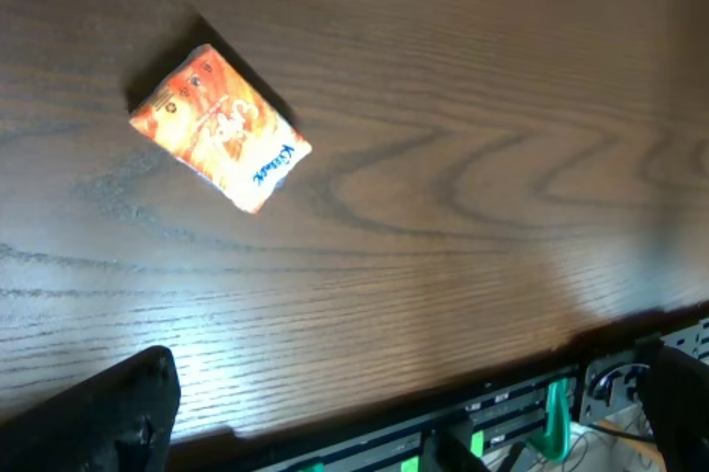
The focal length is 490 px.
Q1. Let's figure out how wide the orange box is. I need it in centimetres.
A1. 4.8 centimetres

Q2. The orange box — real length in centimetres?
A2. 7.2 centimetres

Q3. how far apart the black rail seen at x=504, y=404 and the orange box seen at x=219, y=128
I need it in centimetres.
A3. 32.5 centimetres

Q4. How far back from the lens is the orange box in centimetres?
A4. 23.7 centimetres

